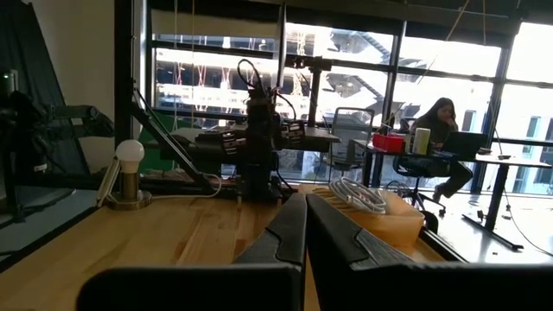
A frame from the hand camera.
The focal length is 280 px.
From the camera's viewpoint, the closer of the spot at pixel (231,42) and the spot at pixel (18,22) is the spot at pixel (18,22).
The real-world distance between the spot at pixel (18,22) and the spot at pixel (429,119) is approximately 3.80 m.
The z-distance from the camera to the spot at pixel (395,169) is 3.25 m.
